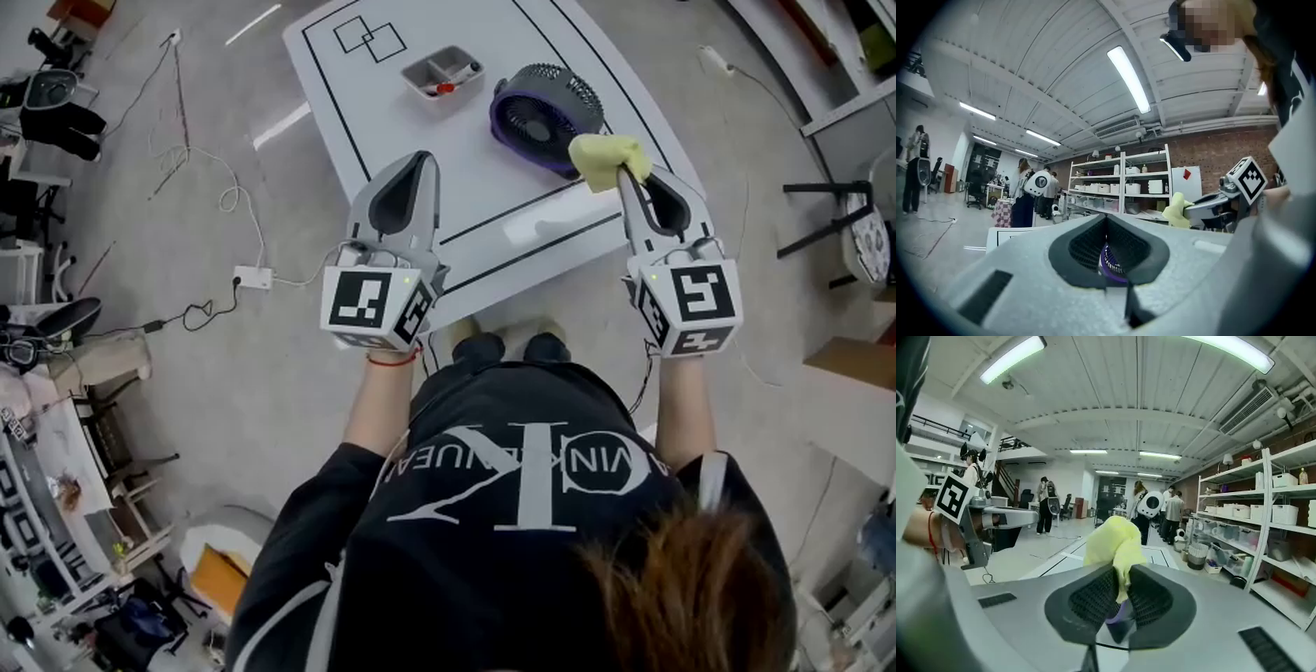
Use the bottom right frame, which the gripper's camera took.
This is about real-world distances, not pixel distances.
d(the spot at pixel column 1180, row 423, the spot at pixel column 1230, row 454): 1.20 meters
farther from lens, the spot at pixel column 1230, row 454 or the spot at pixel column 1127, row 457: the spot at pixel column 1127, row 457
distance camera to the spot at pixel column 1165, row 415: 1.80 meters
the spot at pixel column 1232, row 483 distance from lens: 1.88 meters
the spot at pixel column 1114, row 418 camera distance: 2.08 meters
camera range to the spot at pixel column 1169, row 451: 3.43 meters
real distance the spot at pixel column 1169, row 451 to the spot at pixel column 1165, row 415: 1.89 meters
